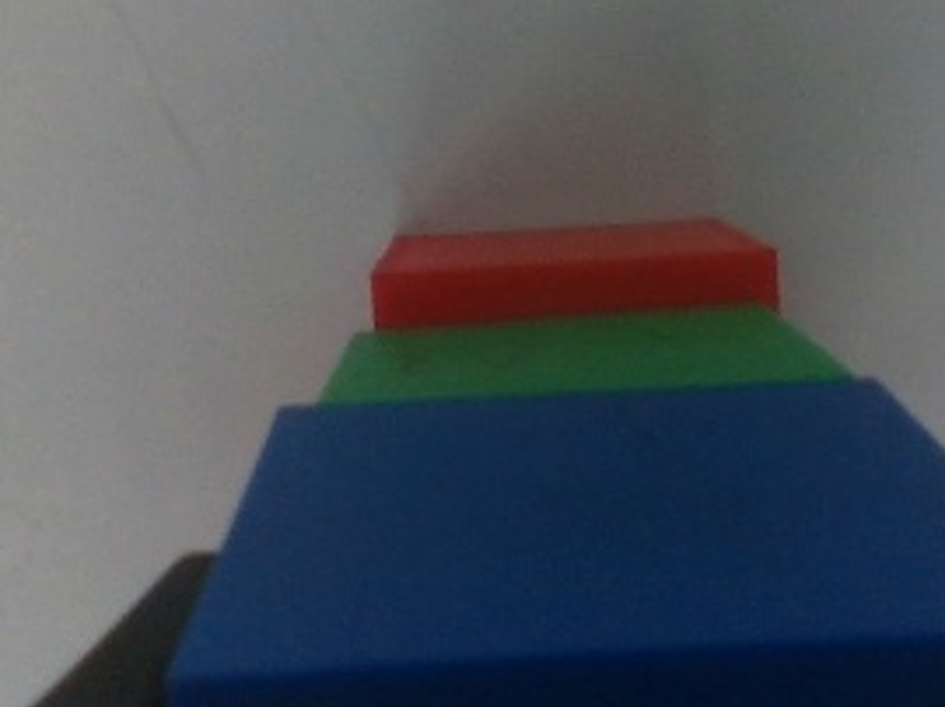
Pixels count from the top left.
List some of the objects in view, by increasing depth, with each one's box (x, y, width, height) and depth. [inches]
green block: [322, 308, 528, 94], 7.5 in
red block: [371, 220, 409, 109], 8.3 in

